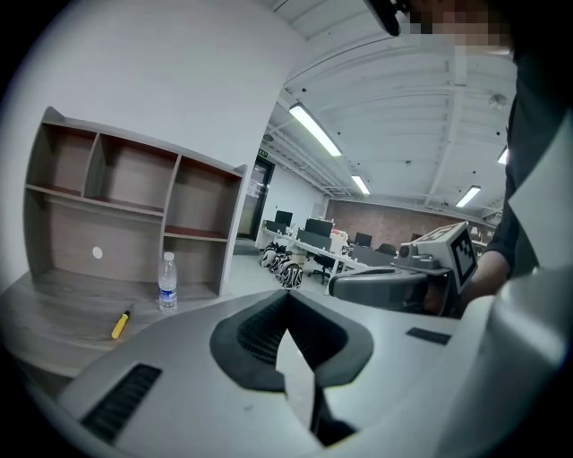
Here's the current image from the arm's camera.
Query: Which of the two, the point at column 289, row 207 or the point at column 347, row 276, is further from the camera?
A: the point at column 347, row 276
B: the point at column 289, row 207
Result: B
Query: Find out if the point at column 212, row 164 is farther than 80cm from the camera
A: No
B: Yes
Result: A
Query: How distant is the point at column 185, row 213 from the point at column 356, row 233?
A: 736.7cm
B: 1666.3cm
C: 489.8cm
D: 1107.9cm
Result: C
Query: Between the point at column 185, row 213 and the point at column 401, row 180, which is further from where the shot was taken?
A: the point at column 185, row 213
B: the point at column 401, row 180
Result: B
